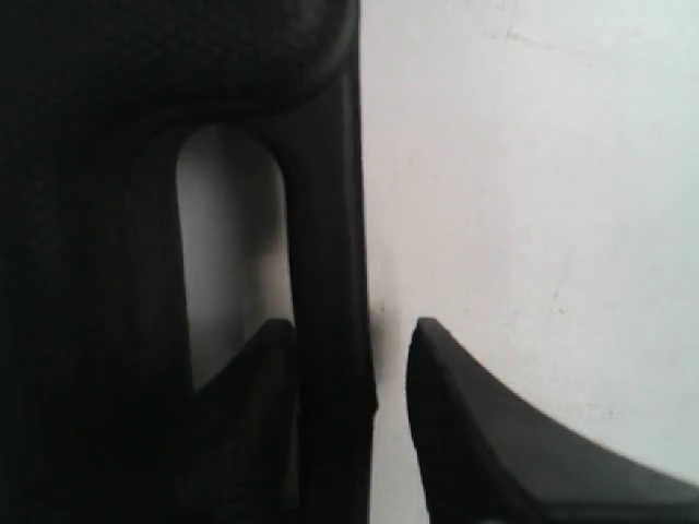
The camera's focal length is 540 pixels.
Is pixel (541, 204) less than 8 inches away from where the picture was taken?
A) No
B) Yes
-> B
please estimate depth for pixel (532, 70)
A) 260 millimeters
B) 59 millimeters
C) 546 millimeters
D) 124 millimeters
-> D
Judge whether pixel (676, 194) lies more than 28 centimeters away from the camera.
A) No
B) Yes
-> A
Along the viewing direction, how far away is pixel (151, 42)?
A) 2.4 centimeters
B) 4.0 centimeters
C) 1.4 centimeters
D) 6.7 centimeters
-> D
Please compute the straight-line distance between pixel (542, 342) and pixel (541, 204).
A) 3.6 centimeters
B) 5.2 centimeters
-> A
